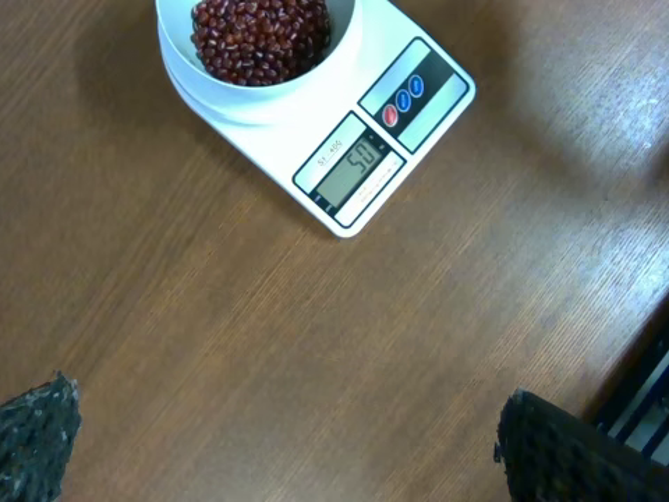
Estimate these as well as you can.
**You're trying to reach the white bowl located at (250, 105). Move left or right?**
Left, no doubt.

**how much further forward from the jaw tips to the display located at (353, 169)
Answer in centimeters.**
25 cm or so.

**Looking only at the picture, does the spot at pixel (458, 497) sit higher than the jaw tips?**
No.

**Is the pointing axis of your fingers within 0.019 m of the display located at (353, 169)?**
no

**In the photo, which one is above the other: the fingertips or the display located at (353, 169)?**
In the photo, the display located at (353, 169) is above the fingertips.

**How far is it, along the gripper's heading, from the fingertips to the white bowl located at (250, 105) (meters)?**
The white bowl located at (250, 105) is 0.25 m ahead.

